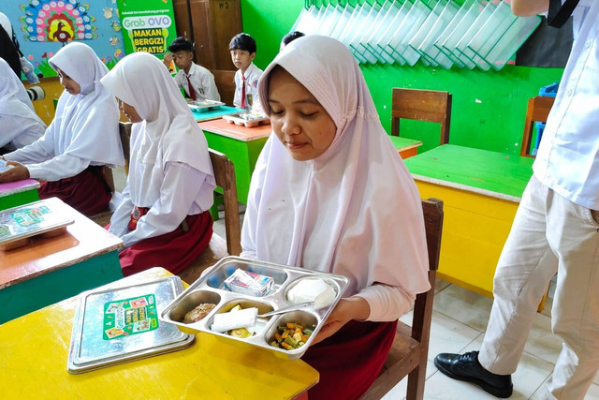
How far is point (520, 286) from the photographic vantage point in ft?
4.61

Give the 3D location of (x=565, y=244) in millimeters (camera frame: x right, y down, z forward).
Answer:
(747, 126, 1175)

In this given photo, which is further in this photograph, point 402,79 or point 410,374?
point 402,79

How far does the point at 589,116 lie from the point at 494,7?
2.10 m

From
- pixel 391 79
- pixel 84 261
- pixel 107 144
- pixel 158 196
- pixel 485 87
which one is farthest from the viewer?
pixel 391 79

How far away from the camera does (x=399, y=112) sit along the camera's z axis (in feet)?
8.94

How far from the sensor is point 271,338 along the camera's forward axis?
72cm

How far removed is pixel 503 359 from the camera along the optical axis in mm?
1540

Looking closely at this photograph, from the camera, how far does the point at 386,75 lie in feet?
12.0

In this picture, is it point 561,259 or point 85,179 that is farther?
point 85,179

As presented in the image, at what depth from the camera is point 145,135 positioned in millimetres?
1803

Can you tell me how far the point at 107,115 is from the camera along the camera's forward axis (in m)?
2.24

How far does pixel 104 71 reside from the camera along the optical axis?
2.38 m

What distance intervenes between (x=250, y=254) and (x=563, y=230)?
2.95ft

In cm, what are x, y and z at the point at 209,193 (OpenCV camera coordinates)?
(-37, -3, 173)

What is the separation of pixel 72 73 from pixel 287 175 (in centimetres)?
175

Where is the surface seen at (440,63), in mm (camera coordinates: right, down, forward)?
(1067, -1035, 3172)

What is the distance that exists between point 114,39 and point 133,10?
420mm

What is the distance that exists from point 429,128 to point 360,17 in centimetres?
114

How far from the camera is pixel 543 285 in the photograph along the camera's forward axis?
4.46 ft

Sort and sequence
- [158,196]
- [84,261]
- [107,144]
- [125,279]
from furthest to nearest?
[107,144], [158,196], [84,261], [125,279]

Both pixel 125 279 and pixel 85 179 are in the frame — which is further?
pixel 85 179

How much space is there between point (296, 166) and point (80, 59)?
1769 millimetres
